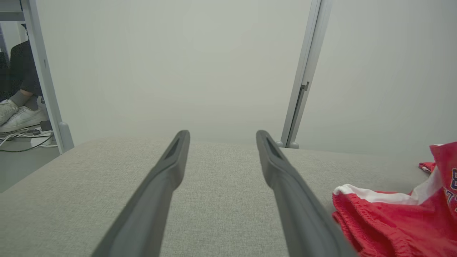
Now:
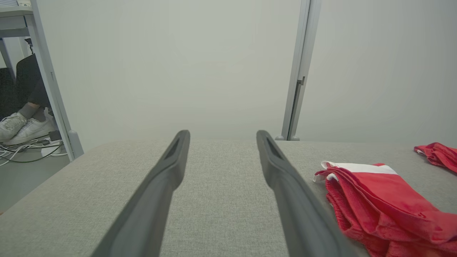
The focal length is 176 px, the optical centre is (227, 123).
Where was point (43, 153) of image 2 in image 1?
[32, 143]
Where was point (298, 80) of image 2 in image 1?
[302, 85]
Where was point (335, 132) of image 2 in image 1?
[335, 141]
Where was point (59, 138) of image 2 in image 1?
[50, 129]
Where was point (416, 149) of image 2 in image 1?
[421, 166]
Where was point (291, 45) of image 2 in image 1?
[297, 48]
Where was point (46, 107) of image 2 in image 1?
[39, 96]
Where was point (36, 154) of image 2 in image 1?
[25, 144]
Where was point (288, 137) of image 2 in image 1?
[287, 144]
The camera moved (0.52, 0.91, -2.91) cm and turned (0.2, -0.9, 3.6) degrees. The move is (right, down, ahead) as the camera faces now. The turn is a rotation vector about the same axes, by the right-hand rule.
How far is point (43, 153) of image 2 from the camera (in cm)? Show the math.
Match in image 1: (32, 143)
Lens distortion: too large to triangulate
Depth ≈ 108.8 cm
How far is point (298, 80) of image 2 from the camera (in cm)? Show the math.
Match in image 1: (302, 85)
Lens distortion: small
Corrected for the turn = (302, 85) rotated by (-0.2, 0.9, -3.6) degrees = (303, 81)
Shift in x = 303 - 298 = 5 px, too small to triangulate
Depth ≈ 70.9 cm
